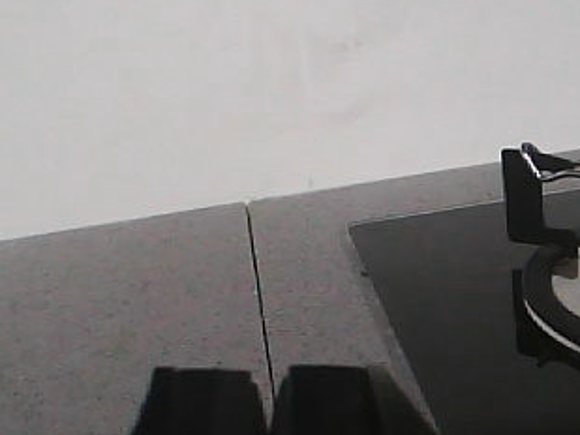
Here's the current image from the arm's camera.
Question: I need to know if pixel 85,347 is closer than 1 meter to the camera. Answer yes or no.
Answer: Yes.

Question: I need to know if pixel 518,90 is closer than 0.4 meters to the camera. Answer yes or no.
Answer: No.

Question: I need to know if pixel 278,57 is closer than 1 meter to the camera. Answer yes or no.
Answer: Yes.

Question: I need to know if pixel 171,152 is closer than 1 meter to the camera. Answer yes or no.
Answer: Yes.

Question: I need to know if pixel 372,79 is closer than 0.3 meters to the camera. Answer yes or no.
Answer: No.

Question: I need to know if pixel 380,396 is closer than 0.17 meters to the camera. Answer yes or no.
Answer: Yes.

